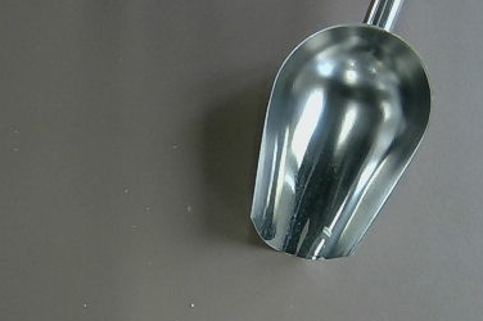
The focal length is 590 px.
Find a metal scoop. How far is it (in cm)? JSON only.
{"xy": [344, 144], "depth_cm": 38.2}
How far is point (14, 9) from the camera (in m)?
0.397
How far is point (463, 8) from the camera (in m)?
0.402
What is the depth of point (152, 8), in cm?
39.9
